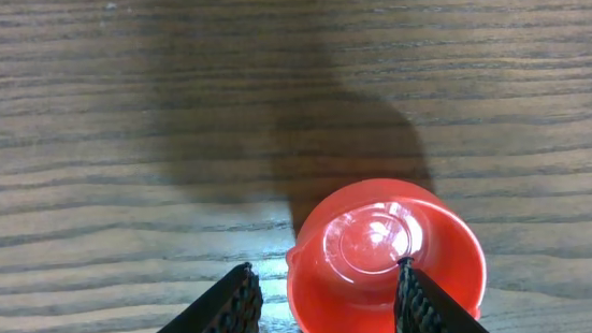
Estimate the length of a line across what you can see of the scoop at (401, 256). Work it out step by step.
True size ≈ 6.1 cm
Opposite edges: (291, 308), (467, 227)
Apparent size = √((467 - 291)² + (308 - 227)²) = 194 px
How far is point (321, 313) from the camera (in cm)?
12.1
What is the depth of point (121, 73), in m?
0.124
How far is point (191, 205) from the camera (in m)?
0.135
